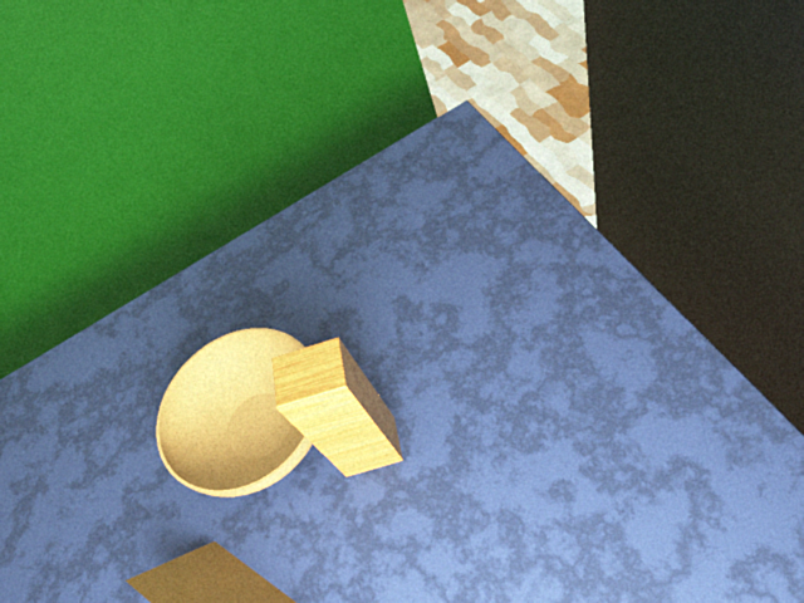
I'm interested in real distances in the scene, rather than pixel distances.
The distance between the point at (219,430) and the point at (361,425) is 214 millimeters.
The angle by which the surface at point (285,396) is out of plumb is 89°.
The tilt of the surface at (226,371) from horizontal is 39°.
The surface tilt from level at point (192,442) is 36°.
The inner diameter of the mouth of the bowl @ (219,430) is 168 millimeters.
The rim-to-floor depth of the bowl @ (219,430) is 50 millimeters.
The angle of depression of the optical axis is 54°.
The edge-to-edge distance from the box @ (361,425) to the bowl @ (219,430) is 5 millimeters.
